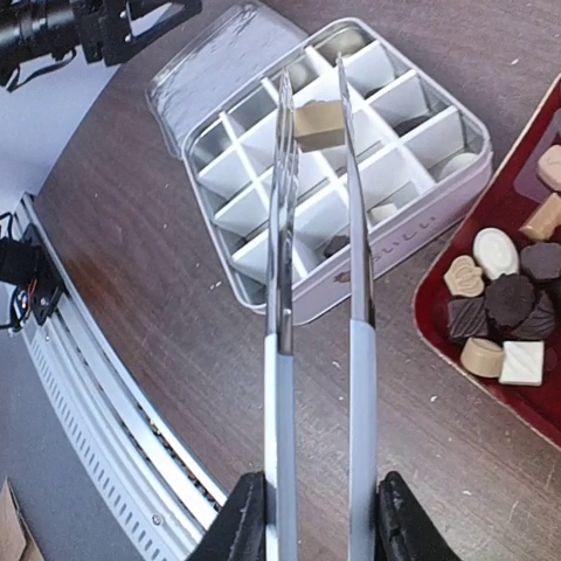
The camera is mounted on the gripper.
which direction should the gripper slide sideways so it gets farther from the white divided box at [228, 152]?
Right.
If the gripper moves 500 mm straight forward, do its fingertips overshoot the position level with the white divided box at [228, 152]? Write 1 for yes and 0 for no.
1
